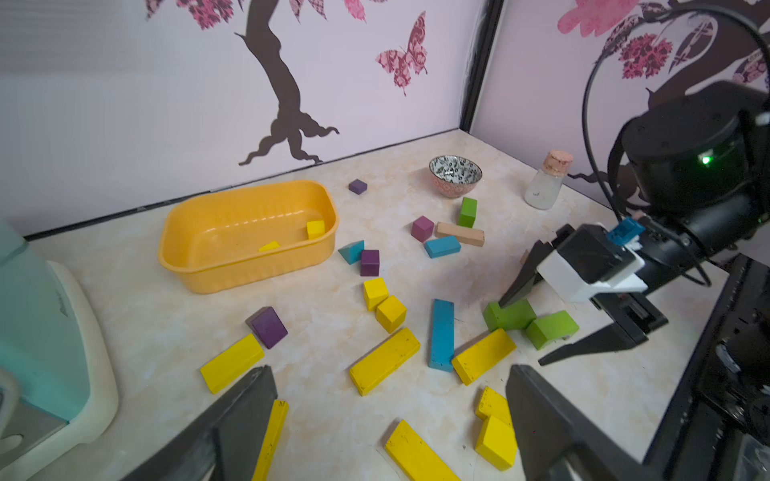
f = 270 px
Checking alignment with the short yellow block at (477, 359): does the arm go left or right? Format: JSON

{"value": "right"}

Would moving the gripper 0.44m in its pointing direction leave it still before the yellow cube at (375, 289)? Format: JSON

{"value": false}

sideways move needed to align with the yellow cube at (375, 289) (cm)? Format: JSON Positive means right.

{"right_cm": -1.8}

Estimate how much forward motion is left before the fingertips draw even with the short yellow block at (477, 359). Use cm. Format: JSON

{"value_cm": 16.4}

